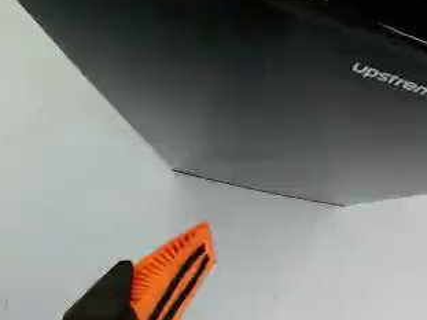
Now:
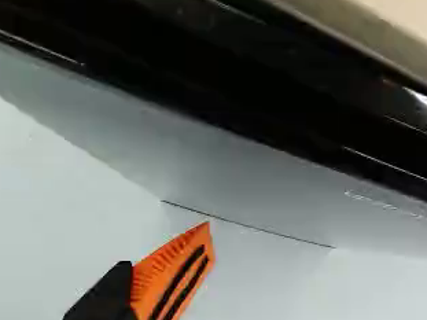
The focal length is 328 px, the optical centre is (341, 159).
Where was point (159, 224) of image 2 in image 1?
[171, 196]
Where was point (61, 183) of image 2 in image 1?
[72, 158]
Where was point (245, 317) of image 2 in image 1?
[261, 278]
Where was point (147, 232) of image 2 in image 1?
[161, 202]
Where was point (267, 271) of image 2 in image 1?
[279, 233]
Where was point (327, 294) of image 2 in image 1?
[339, 253]
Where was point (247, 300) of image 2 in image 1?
[263, 261]
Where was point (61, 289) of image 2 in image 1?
[83, 259]
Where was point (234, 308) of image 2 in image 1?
[250, 269]
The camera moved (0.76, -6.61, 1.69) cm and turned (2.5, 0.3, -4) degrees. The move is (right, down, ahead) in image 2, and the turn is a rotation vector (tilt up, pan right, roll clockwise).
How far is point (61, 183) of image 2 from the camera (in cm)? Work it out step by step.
Match in image 1: (72, 158)
Lens distortion: small
With the camera's turn undone = (72, 158) rotated by (-2.5, -0.3, 4) degrees = (69, 153)
Parallax in y = 153 − 183 = -30 px
Pixels from centre = 153 − 159 = -6 px
Depth = (focal length × move down − pixels from centre × move ahead) ÷ parallax = (328 × (-6.61) − (-6) × 1.69) ÷ (-30) = (-2168.08 − (-10.14)) ÷ (-30) = -2157.94 ÷ (-30) = 71.9 cm
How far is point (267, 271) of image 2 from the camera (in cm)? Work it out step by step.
Match in image 1: (279, 233)
Lens distortion: small
With the camera's turn undone = (279, 233) rotated by (-2.5, -0.3, 4) degrees = (271, 244)
Parallax in y = 244 − 271 = -27 px
Pixels from centre = 244 − 159 = 85 px
Depth = (focal length × move down − pixels from centre × move ahead) ÷ parallax = (328 × (-6.61) − 85 × 1.69) ÷ (-27) = (-2168.08 − 143.65) ÷ (-27) = -2311.73 ÷ (-27) = 85.6 cm
